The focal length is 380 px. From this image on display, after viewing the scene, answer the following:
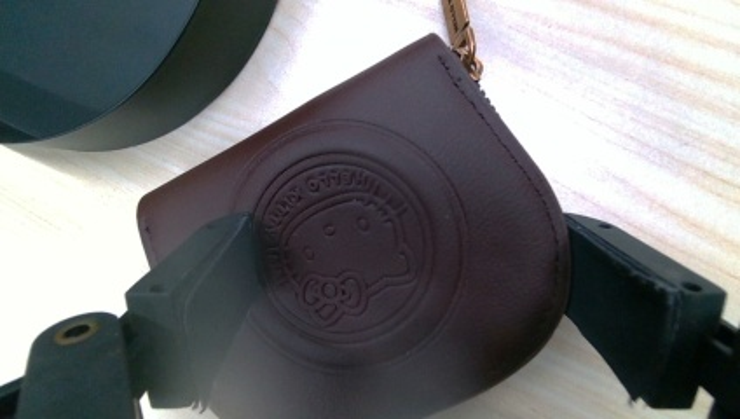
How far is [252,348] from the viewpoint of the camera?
0.100m

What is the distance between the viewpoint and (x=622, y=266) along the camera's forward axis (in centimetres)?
6.8

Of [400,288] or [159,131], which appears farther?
[159,131]

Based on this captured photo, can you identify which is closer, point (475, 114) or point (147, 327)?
point (147, 327)

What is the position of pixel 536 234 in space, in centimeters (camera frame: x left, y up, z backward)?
(-3.9, -0.6, -8.7)

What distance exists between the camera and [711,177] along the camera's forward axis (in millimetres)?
105

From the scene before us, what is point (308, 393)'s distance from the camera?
98 mm

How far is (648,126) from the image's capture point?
0.351 ft

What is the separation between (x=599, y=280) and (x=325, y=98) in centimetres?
7.5

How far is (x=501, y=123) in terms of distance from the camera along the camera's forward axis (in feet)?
0.291

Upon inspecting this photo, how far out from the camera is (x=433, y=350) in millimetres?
93

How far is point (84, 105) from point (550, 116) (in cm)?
15.7

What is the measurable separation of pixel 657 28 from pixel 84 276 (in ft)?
0.669

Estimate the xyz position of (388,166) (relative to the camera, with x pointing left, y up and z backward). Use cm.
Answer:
(-0.5, 1.0, -9.2)

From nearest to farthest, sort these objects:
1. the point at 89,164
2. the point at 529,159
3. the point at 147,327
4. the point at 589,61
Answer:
the point at 147,327
the point at 529,159
the point at 589,61
the point at 89,164

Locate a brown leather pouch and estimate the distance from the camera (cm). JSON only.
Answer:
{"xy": [384, 254], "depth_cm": 9.3}

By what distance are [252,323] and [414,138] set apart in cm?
6.4

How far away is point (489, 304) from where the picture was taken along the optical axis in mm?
90
